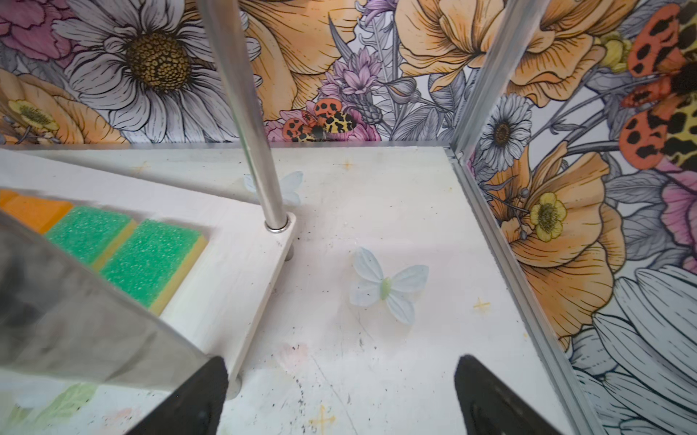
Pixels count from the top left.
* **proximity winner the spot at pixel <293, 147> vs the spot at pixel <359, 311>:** spot at pixel <359, 311>
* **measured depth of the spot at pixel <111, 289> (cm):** 10.4
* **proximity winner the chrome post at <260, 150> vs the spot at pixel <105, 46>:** chrome post at <260, 150>
